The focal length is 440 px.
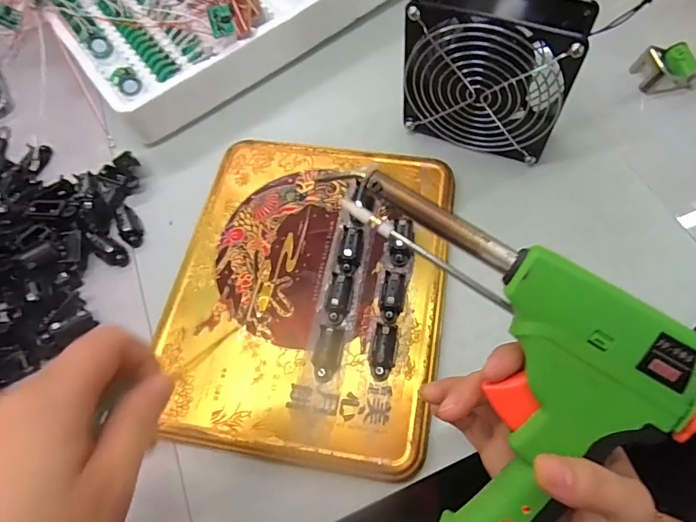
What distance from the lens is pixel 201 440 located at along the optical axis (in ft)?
0.95

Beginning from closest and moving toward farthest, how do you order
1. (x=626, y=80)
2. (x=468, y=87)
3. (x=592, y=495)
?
(x=592, y=495), (x=468, y=87), (x=626, y=80)

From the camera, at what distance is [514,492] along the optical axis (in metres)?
0.20

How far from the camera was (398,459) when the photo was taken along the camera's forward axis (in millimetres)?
268

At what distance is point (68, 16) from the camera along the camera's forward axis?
1.457 ft

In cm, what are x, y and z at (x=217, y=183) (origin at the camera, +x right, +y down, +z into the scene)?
(-10.6, -6.3, 37.2)

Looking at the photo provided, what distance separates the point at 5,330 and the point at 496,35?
39.2cm

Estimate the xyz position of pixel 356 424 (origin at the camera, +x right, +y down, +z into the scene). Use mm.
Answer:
(6, 102, 278)

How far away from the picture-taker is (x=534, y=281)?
0.18m

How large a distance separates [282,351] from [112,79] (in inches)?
11.66

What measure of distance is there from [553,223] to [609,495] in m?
0.24

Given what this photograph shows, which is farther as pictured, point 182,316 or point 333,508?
point 182,316

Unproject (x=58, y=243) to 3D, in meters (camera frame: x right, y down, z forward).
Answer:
(-0.223, -0.014, 0.361)

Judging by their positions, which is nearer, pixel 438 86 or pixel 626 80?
pixel 438 86

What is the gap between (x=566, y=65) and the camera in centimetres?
28.3

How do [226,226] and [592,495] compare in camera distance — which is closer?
[592,495]

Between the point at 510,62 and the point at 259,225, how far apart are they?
0.21 metres

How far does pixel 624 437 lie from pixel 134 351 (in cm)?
20.8

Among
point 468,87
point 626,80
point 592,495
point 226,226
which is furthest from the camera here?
point 626,80

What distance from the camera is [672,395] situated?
170 mm

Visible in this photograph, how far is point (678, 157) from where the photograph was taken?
0.37 m

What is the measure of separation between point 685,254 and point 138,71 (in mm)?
479

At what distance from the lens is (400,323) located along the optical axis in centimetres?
30.3
